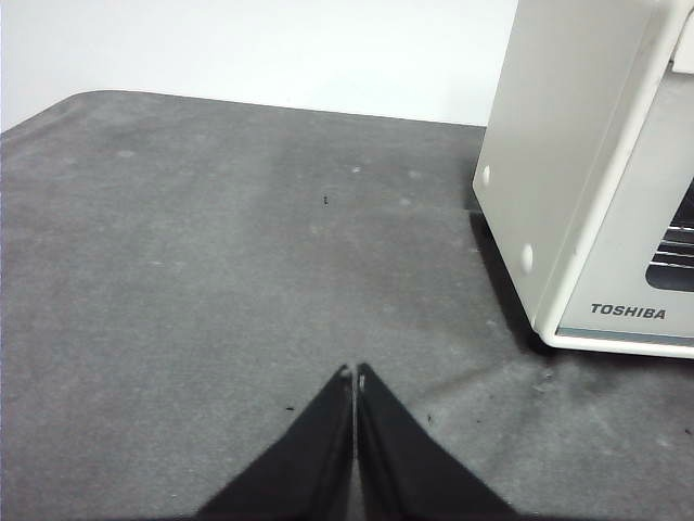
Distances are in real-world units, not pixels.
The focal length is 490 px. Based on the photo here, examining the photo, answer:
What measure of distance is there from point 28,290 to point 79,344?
0.07m

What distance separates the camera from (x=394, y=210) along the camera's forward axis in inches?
17.93

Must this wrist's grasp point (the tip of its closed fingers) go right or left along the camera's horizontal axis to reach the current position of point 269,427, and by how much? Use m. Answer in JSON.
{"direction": "left", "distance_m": 0.044}

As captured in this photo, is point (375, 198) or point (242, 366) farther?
point (375, 198)

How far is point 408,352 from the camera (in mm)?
300

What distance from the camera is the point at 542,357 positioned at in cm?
30.6

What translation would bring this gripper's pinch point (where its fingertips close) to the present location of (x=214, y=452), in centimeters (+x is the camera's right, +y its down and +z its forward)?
(-6.7, 6.0, 10.9)

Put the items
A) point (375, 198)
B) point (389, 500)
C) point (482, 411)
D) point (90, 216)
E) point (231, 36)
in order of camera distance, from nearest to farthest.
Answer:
point (389, 500) < point (482, 411) < point (90, 216) < point (375, 198) < point (231, 36)

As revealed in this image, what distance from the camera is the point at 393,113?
0.68 m

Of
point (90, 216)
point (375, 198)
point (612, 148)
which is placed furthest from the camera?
point (375, 198)

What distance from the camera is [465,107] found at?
673mm

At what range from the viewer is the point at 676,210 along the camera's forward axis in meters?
0.23

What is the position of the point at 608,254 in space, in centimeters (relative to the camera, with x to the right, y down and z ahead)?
(12.6, -0.3, 24.5)

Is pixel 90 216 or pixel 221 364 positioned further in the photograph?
pixel 90 216

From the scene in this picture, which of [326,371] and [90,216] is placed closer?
[326,371]

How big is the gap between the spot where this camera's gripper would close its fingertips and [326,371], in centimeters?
16.2

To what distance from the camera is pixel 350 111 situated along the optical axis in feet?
2.22

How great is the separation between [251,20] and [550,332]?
1.758 feet

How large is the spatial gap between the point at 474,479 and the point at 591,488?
201 millimetres

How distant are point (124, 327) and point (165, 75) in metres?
0.47

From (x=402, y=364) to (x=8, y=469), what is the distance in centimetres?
19.8

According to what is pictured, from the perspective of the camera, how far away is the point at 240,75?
0.65 meters

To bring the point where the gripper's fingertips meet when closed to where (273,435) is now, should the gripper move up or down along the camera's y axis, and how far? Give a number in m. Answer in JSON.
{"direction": "down", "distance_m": 0.056}

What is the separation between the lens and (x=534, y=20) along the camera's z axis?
12.50 inches

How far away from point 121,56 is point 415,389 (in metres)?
0.60

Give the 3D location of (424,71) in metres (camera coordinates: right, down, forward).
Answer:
(0.091, -0.249, 0.646)

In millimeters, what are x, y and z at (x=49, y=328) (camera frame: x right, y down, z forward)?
(-178, 39, 289)
